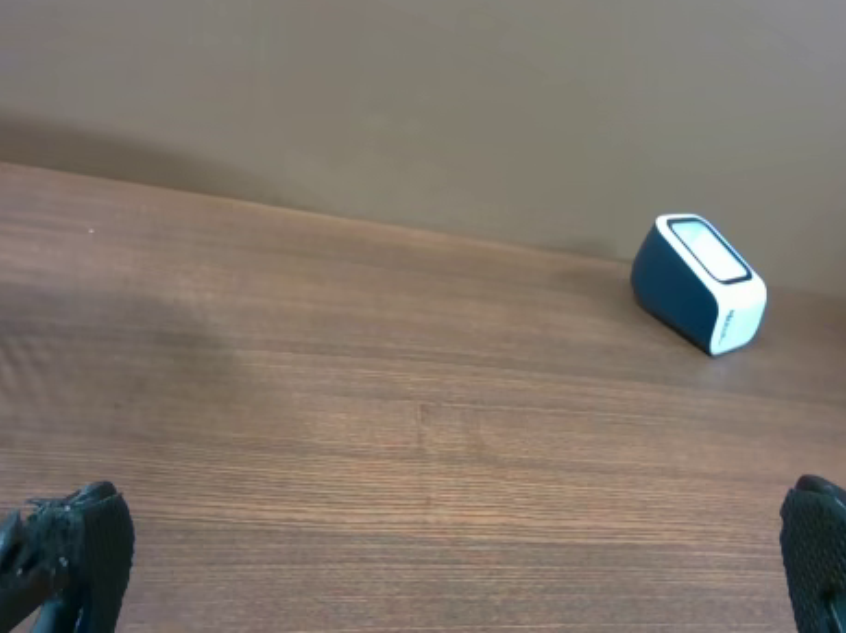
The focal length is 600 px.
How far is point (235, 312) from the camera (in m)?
0.426
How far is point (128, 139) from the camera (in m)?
0.547
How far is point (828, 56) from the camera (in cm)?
59.1
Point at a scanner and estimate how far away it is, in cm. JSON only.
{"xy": [702, 285], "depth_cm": 52.7}
